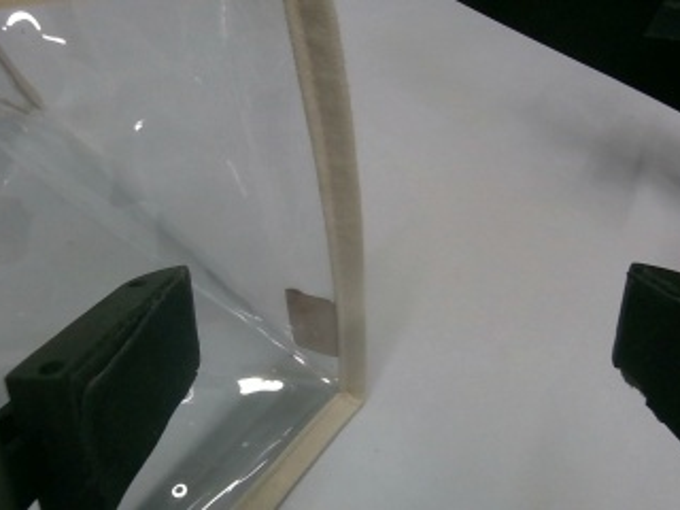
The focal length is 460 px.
Prompt: camera to the point at (107, 419) longer than camera to the point at (26, 94)? Answer yes or no.
Response: No.

Prompt: Tell me the distance from the viewpoint to the point at (268, 264). Round it.
Response: 0.23 metres.

Prompt: How far do you reckon the point at (464, 179) is from the point at (234, 128)? Round it.
Response: 0.16 metres.

